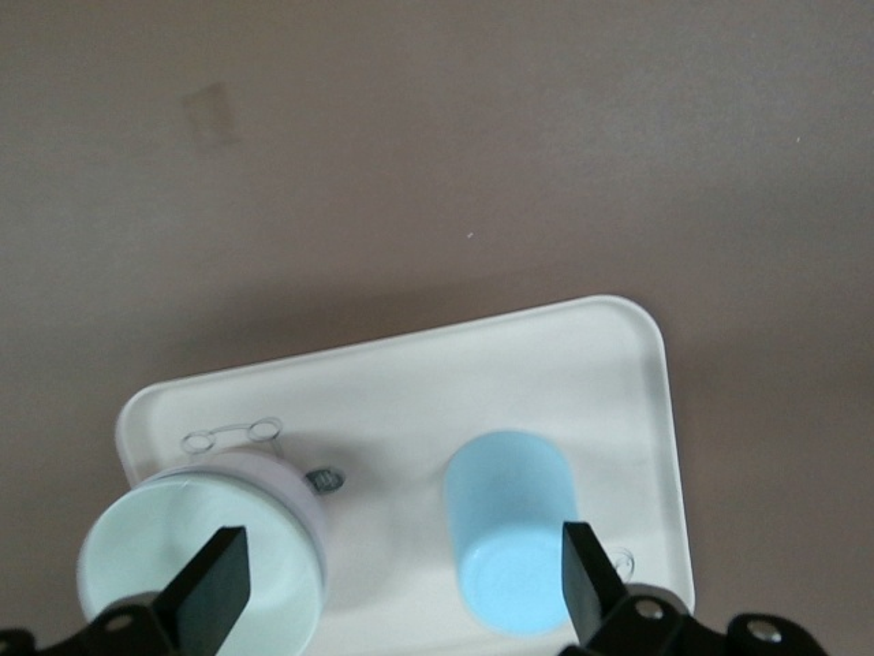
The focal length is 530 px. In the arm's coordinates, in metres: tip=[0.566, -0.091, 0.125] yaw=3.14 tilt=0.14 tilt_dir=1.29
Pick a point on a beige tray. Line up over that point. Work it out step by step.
Beige tray: at (409, 398)
Where the gripper would land: (431, 391)
Error right in the picture ≈ -0.012 m
Error up in the picture ≈ -0.003 m
Picture right, in the arm's axes = (cos(yaw), sin(yaw)) = (cos(3.14), sin(3.14)) = (-1.000, 0.002)
Picture up, in the arm's axes = (-sin(yaw), cos(yaw)) = (-0.002, -1.000)
Move = error right * picture right + error up * picture up = -0.012 * (-1.000, 0.002) + (-0.003) * (-0.002, -1.000) = (0.012, 0.003) m
Target = tip + move = (0.566, -0.091) + (0.012, 0.003) = (0.578, -0.088) m
Distance to move = sqrt(0.012^2 + 0.003^2) = 0.012 m
Already lined up (within 0.02 m)? 0.012 < 0.02, so yes
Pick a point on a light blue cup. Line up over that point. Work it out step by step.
Light blue cup: at (512, 535)
Where the gripper would land: (431, 391)
Error right in the picture ≈ 0.038 m
Error up in the picture ≈ -0.032 m
Picture right, in the arm's axes = (cos(yaw), sin(yaw)) = (cos(3.14), sin(3.14)) = (-1.000, 0.002)
Picture up, in the arm's axes = (-sin(yaw), cos(yaw)) = (-0.002, -1.000)
Move = error right * picture right + error up * picture up = 0.038 * (-1.000, 0.002) + (-0.032) * (-0.002, -1.000) = (-0.038, 0.032) m
Target = tip + move = (0.566, -0.091) + (-0.038, 0.032) = (0.528, -0.059) m
Distance to move = sqrt((-0.038)^2 + 0.032^2) = 0.050 m
Already lined up (within 0.02 m)? 0.050 >= 0.02, so no
